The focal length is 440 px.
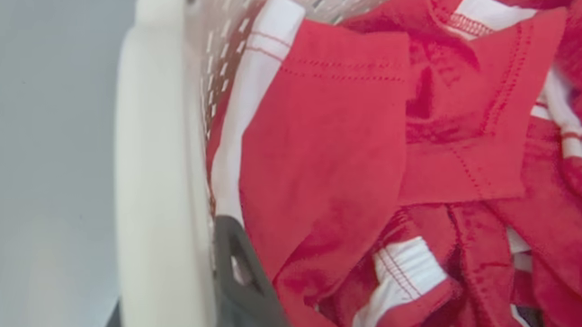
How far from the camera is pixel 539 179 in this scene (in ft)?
0.662

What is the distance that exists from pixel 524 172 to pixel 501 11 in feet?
0.217

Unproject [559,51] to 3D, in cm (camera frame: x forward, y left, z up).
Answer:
(20.6, -11.0, 4.6)

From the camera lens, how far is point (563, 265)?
194 millimetres

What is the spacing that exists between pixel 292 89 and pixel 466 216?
93 millimetres

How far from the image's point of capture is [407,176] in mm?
187

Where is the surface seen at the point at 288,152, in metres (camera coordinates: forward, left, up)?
(0.166, 0.002, 0.004)

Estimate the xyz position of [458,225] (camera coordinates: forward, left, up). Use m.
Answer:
(0.190, -0.066, -0.025)

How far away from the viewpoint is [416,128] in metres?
0.192

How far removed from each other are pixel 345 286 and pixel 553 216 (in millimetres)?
89

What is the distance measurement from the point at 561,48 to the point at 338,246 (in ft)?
0.410

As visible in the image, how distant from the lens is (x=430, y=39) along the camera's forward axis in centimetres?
18.8

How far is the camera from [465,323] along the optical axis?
18.5 centimetres

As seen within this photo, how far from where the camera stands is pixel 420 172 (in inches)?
7.41

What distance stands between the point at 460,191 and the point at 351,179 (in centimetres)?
4.5

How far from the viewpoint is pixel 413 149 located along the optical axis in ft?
0.622

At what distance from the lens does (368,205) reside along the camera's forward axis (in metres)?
0.178
